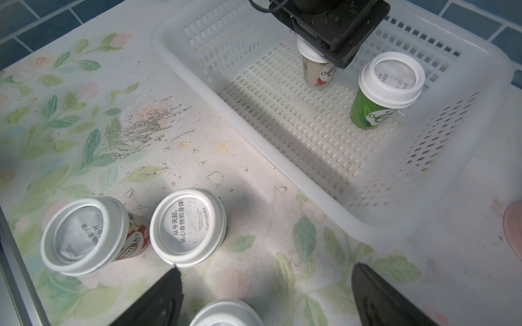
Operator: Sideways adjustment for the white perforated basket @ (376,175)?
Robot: 14.9 centimeters right
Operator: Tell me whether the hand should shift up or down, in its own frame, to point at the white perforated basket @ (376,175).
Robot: down
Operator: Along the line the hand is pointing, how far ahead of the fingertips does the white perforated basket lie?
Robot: ~15.4 centimeters
